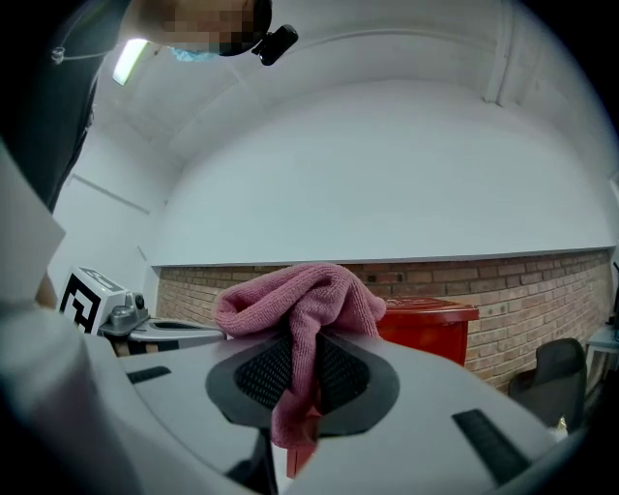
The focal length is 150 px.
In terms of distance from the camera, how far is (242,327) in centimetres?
7.8

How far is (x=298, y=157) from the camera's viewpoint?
737 millimetres

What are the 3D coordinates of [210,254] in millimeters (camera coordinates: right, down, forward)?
(-596, 22, 796)

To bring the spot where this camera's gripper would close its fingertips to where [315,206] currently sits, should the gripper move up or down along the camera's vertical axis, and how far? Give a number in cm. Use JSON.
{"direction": "up", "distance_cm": 24.6}

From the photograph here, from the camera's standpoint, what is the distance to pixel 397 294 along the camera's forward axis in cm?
52.8

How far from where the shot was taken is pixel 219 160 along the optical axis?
112.3 centimetres

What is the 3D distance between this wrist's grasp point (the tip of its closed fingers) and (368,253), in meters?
0.447

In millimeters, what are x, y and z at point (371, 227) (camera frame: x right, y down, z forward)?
(236, -87, 511)

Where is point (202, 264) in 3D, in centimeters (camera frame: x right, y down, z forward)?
(-67.0, 8.5, 81.2)

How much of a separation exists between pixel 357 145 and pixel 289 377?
87.5cm

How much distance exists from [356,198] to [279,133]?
2.696ft

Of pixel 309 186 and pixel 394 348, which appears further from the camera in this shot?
pixel 309 186

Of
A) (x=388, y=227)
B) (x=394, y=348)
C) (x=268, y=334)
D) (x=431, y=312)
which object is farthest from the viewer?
(x=388, y=227)

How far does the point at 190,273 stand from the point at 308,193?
1.191 metres

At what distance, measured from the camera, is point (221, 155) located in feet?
3.741

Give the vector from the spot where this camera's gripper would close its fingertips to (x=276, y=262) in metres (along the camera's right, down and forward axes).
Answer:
(-0.130, -0.004, 0.513)

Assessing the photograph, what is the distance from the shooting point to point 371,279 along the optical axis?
22.91 inches

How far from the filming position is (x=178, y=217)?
3.796ft

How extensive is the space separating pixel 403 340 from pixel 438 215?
19.59 inches

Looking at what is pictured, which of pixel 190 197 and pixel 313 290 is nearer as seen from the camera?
pixel 313 290

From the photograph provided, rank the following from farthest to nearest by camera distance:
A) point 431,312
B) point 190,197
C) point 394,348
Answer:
1. point 190,197
2. point 431,312
3. point 394,348

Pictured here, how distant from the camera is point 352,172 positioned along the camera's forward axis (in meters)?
0.598

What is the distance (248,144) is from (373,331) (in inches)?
55.57

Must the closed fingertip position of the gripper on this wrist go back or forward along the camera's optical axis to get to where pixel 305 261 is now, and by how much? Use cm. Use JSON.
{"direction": "forward", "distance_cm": 46.4}

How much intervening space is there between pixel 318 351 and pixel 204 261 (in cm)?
97.2

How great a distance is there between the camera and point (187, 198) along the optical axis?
1.173 meters

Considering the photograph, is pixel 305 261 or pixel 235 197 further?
pixel 235 197
